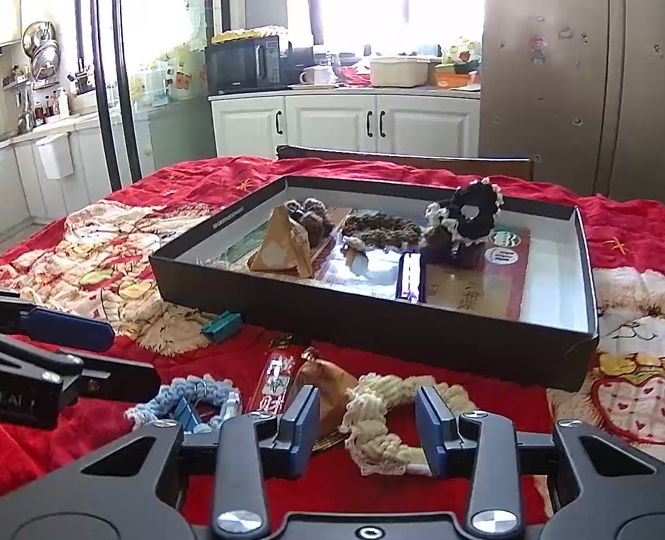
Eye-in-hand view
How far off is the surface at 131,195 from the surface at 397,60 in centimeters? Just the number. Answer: 146.1
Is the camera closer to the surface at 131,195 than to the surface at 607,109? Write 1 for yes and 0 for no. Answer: 1
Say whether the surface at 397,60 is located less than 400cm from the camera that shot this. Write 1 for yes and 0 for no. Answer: 1
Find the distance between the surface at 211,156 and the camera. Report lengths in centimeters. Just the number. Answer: 231.9
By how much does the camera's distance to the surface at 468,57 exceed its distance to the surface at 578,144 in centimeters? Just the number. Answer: 51.4
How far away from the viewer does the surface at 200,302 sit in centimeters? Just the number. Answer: 32.0
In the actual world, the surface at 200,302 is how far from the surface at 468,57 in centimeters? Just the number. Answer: 178.0
